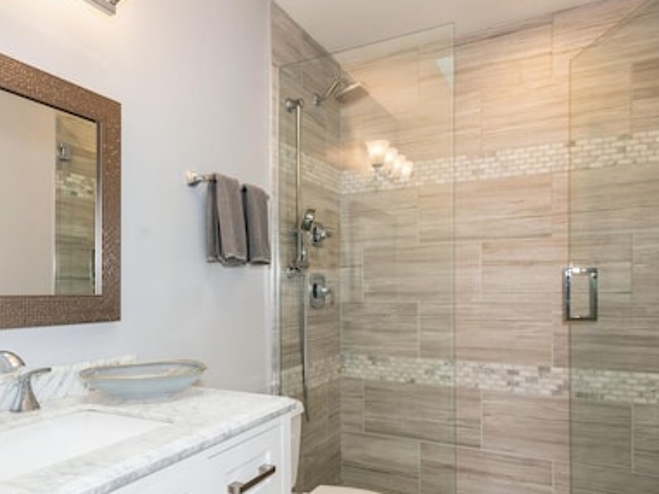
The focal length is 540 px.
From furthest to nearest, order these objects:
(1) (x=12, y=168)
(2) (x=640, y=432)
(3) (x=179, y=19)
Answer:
(2) (x=640, y=432) → (3) (x=179, y=19) → (1) (x=12, y=168)

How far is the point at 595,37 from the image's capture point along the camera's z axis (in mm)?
2809

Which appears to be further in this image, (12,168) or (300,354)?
(300,354)

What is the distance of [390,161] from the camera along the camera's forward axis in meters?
2.60

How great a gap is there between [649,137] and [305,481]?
2050 millimetres

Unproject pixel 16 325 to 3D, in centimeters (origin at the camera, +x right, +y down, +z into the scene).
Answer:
(-76, 19, 120)

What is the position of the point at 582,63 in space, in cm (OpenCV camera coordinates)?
(109, -81, 266)

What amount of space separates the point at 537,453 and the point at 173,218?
2.10 meters

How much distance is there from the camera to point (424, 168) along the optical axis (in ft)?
8.54

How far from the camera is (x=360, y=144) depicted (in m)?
2.61

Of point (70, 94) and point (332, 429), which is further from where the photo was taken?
point (332, 429)

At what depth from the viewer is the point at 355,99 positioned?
2.61 m

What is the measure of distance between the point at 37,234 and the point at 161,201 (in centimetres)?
48

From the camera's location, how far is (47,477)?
29.4 inches

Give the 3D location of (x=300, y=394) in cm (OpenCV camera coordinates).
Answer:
(-14, 69, 245)

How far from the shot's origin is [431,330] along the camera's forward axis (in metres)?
2.58

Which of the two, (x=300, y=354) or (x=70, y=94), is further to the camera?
(x=300, y=354)

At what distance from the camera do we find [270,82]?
2488 mm

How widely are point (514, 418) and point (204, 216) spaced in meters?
1.86

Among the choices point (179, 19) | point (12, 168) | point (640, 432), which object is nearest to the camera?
point (12, 168)

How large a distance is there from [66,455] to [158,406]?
243mm

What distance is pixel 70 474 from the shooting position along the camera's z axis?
2.52ft

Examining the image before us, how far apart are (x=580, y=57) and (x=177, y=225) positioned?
198cm
